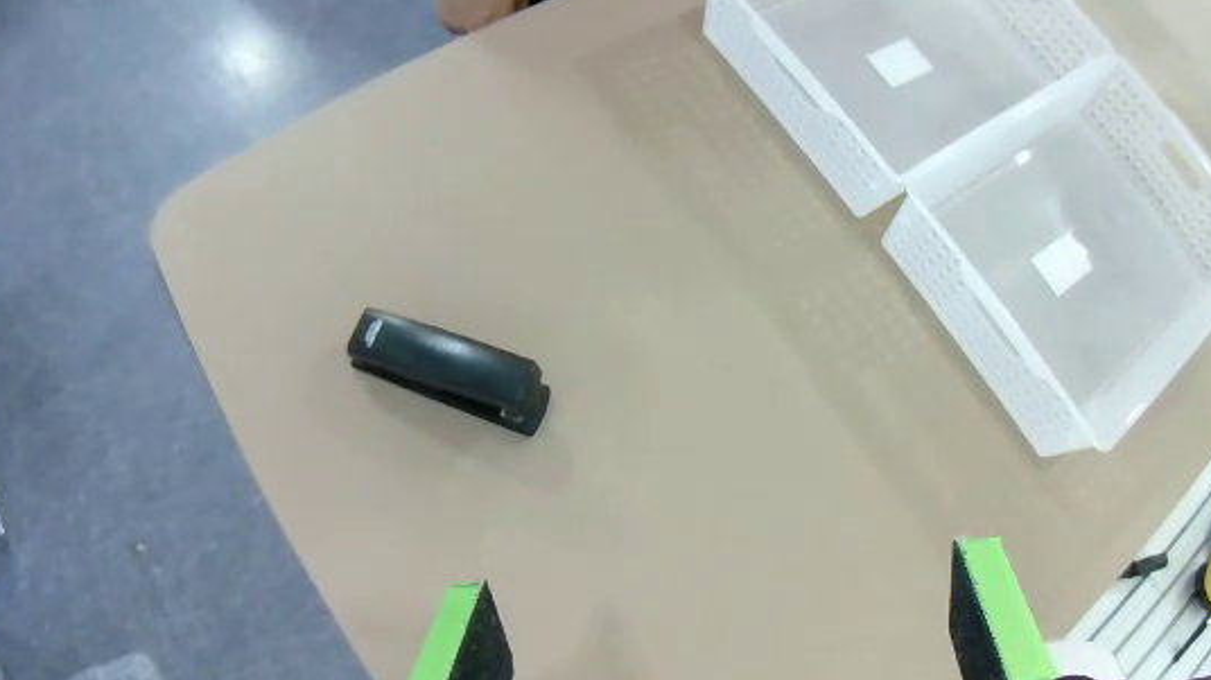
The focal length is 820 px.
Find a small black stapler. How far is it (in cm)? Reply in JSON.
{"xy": [471, 376], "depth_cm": 43.3}
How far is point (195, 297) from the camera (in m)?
0.47
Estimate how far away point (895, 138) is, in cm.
59.8
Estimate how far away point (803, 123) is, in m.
0.55
